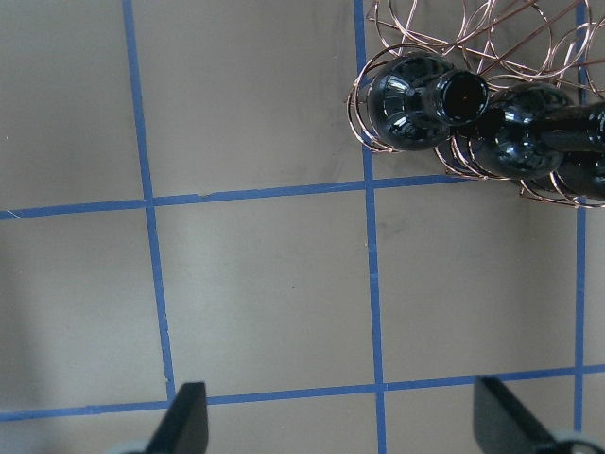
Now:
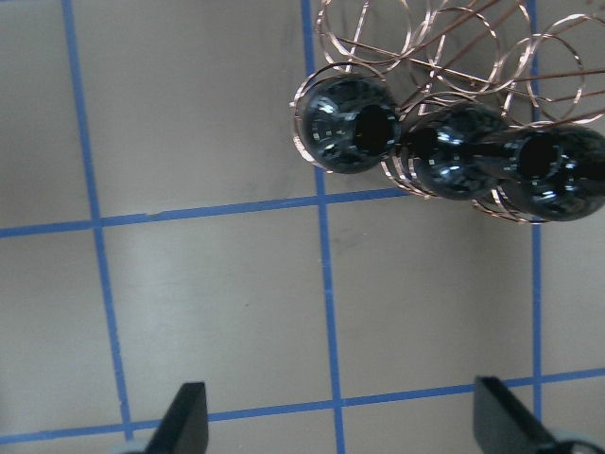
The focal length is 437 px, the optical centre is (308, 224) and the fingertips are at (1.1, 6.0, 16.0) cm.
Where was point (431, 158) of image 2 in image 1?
[496, 137]
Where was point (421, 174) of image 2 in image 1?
[484, 153]
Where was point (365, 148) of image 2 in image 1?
[456, 115]
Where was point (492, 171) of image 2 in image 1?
[565, 146]
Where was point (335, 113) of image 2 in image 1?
[407, 88]
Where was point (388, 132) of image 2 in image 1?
[480, 99]
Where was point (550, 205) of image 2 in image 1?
out of view
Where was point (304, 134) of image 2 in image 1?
[370, 112]
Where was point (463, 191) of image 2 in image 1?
[525, 170]
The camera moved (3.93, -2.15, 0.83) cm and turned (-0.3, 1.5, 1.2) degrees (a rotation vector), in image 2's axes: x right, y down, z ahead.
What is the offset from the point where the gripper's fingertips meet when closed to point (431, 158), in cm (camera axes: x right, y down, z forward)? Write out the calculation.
Same point in image 1: (496, 137)
Lens distortion: small
Without the rotation = (496, 137) rotated by (0.3, -1.5, -1.2) degrees = (481, 132)
Parallax in x = 481 - 431 = 50 px
Pixels from centre = 481 - 308 = 173 px
Depth = (focal length · move right - pixels from centre · move ahead) / parallax = (437 · 3.93 - 173 · 0.83) / 50 = (1717.41 - 143.59) / 50 = 1573.82 / 50 = 31.5 cm
Right of the camera = (x - centre x) · depth / focal length = (431 - 308) · 31.5 / 437 = 8.9 cm
Down from the camera = (y - centre y) · depth / focal length = (158 - 224) · 31.5 / 437 = -4.8 cm
Offset = (right, down, depth) - fingertips = (8.9, -4.8, 31.5) - (1.1, 6.0, 16.0) = (7.8, -10.8, 15.5) cm
If I closed now, would that point be between the fingertips? no
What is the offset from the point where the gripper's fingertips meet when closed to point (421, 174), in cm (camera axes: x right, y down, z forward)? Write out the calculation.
Same point in image 1: (484, 153)
Lens distortion: small
Without the rotation = (484, 153) rotated by (0.3, -1.5, -1.2) degrees = (469, 148)
Parallax in x = 469 - 421 = 48 px
Pixels from centre = 469 - 308 = 161 px
Depth = (focal length · move right - pixels from centre · move ahead) / parallax = (437 · 3.93 - 161 · 0.83) / 48 = (1717.41 - 133.63) / 48 = 1583.78 / 48 = 33.0 cm
Right of the camera = (x - centre x) · depth / focal length = (421 - 308) · 33.0 / 437 = 8.5 cm
Down from the camera = (y - centre y) · depth / focal length = (174 - 224) · 33.0 / 437 = -3.8 cm
Offset = (right, down, depth) - fingertips = (8.5, -3.8, 33.0) - (1.1, 6.0, 16.0) = (7.4, -9.8, 17.0) cm
If I closed now, would that point be between the fingertips? no
